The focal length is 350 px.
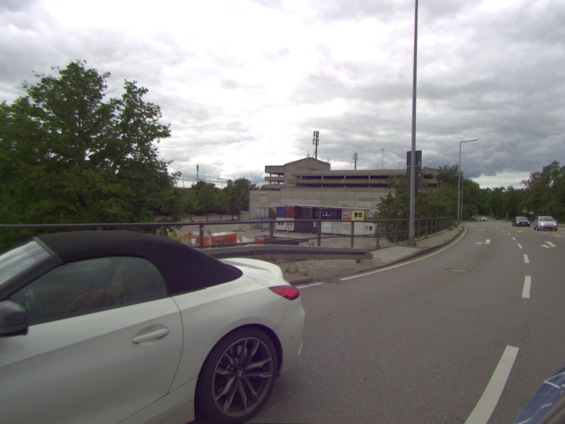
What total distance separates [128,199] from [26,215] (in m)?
4.90

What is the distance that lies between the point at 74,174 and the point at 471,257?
15855 mm

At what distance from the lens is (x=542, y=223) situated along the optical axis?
120 ft

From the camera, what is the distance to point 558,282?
25.4ft

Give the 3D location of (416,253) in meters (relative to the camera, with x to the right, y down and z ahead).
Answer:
(4.83, 1.43, 12.73)

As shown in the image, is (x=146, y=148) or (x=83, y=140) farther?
(x=146, y=148)

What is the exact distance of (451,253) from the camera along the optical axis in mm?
13406

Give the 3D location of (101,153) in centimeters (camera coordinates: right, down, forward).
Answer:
(-903, -280, 1730)

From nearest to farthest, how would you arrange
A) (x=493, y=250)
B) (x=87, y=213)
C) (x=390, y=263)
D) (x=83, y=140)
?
(x=390, y=263) → (x=87, y=213) → (x=493, y=250) → (x=83, y=140)

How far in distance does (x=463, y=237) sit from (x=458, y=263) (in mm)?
12737

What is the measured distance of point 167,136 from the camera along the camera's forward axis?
59.8ft

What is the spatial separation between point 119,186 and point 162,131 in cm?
378

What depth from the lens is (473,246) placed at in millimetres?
16596

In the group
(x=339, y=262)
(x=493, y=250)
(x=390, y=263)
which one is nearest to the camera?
(x=339, y=262)

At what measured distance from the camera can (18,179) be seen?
13559mm

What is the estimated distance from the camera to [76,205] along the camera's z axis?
16939 mm

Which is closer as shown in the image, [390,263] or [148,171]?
[390,263]

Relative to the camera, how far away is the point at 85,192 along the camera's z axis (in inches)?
580

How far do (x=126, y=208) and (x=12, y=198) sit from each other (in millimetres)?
6657

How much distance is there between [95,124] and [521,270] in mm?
17741

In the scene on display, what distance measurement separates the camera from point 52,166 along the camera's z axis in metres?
14.9

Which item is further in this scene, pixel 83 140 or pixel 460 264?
pixel 83 140

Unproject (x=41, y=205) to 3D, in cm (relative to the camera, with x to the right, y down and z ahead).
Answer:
(-950, -24, 1360)
